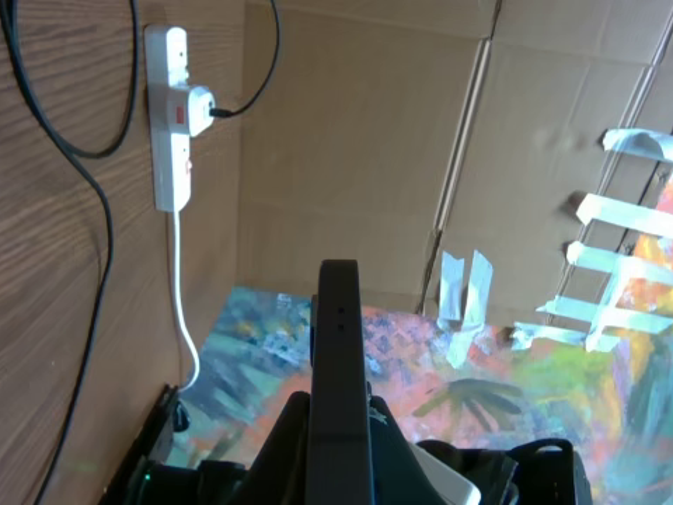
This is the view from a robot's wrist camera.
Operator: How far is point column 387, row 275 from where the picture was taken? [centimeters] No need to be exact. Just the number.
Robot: 104
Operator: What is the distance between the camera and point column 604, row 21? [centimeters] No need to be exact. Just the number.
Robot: 80
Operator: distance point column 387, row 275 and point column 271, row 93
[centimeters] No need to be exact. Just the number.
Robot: 46
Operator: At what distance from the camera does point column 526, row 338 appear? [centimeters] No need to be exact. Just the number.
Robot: 110
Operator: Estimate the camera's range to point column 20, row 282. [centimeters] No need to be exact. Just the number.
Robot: 34
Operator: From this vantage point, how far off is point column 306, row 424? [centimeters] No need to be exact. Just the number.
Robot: 8
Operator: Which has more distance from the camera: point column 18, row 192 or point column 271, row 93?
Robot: point column 271, row 93
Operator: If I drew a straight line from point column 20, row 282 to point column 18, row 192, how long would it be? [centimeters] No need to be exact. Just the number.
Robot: 7
